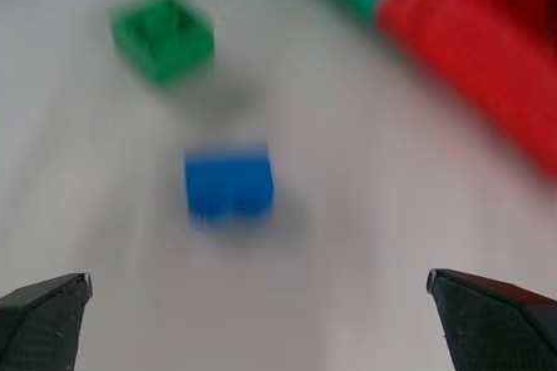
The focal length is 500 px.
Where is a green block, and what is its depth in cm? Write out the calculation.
Location: (161, 34)
Opposite edges: (123, 55), (202, 16)
Size in pixels = sqrt((202 - 123)^2 + (55 - 16)^2) = 88 px
Real size ≈ 4.0 cm
Depth = focal length * real size / size in pixels = 500 * 4.0 / 88 = 22.7 cm
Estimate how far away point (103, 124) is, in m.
0.218
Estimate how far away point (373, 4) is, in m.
0.198
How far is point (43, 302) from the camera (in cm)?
7.9
